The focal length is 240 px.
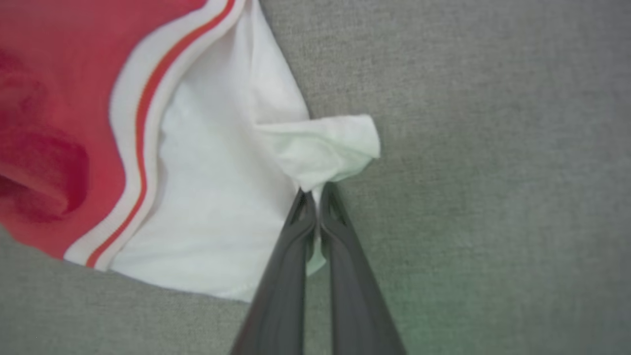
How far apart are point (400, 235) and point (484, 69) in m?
0.08

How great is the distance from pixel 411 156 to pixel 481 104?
0.04m

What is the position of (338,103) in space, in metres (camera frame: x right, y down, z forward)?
(0.010, -0.029, 0.098)

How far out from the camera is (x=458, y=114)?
0.316 feet

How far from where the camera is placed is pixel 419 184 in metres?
0.10

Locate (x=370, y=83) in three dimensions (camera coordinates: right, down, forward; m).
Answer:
(0.023, -0.037, 0.098)

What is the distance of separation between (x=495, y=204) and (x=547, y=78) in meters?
0.06

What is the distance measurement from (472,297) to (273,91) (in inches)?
4.56

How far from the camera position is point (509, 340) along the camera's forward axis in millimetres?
91

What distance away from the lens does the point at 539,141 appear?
0.308ft

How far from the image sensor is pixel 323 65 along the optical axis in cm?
10.0

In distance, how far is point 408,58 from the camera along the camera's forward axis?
98 mm

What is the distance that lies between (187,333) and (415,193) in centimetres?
11.6

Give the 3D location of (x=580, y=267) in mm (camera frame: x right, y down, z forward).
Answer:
(107, 38, 90)

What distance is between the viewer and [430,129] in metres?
0.10

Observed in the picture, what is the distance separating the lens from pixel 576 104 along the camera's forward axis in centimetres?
9.4

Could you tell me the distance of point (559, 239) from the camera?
3.60 inches
